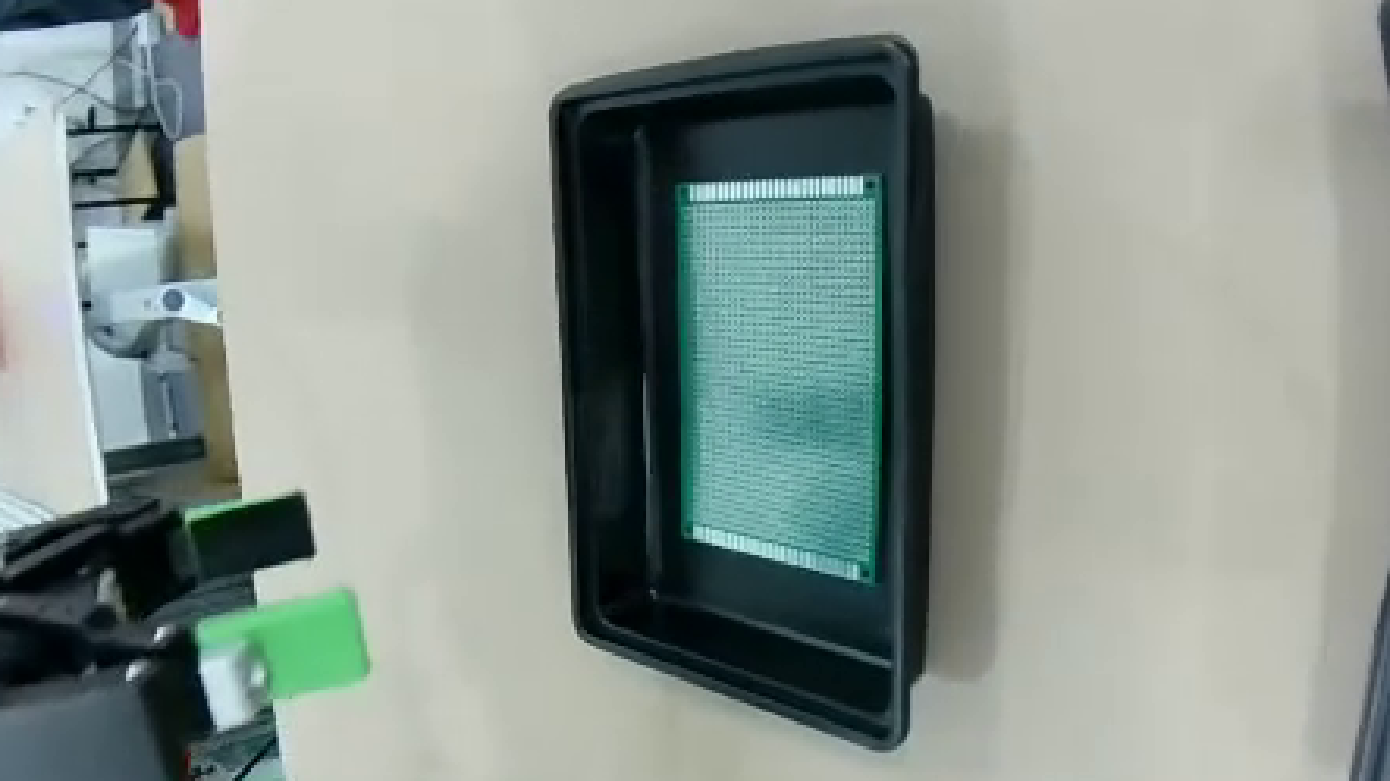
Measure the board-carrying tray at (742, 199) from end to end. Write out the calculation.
Actual size ≈ 18.9 cm
Endpoints: (742, 54), (742, 697)
Size in the image = 697 − 54 = 643 px
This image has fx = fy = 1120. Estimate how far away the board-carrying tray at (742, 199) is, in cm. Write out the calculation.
Depth = focal length × actual size / size in the image = 1120 × 18.9 / 643 = 32.9 cm
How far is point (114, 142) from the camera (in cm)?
293.6
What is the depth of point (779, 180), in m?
0.326
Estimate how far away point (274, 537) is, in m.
0.335
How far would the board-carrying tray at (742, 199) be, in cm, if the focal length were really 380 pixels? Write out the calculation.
Depth = focal length × actual size / size in the image = 380 × 18.9 / 643 = 11.2 cm
